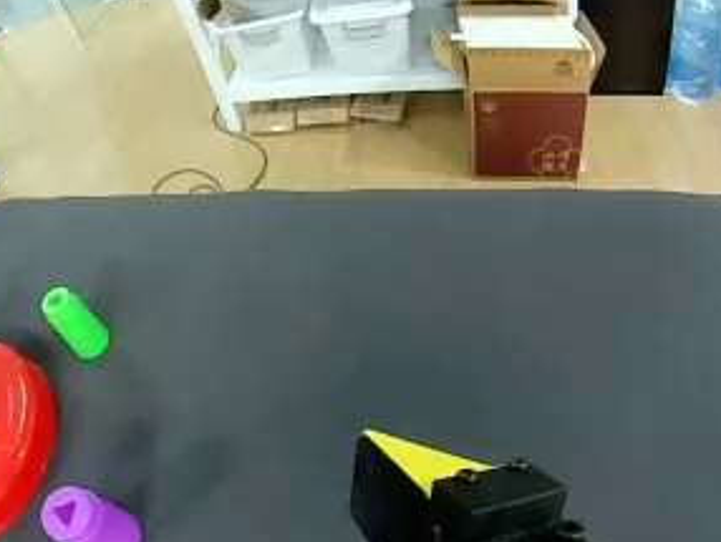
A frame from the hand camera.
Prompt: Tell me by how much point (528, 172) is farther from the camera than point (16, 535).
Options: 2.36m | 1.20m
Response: 1.20m

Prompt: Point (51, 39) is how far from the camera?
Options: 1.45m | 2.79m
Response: 2.79m

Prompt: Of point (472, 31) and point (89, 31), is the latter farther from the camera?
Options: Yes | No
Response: Yes

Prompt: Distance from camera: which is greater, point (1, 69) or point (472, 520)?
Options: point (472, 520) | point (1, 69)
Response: point (1, 69)

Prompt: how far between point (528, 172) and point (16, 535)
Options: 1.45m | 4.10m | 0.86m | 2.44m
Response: 1.45m

